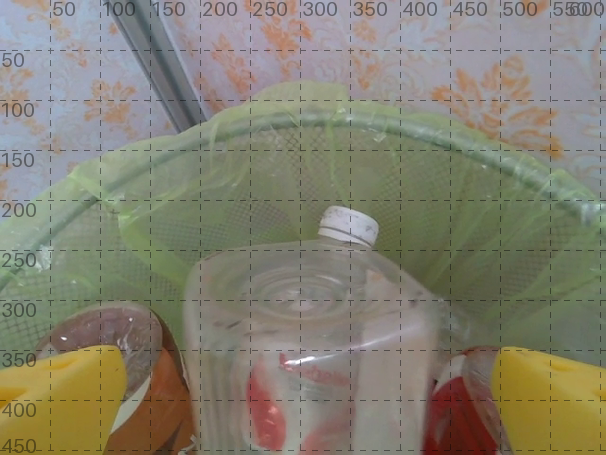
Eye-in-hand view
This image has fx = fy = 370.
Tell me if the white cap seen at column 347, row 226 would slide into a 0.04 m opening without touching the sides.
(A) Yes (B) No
(A) Yes

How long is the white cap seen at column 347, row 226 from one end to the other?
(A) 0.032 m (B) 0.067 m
(A) 0.032 m

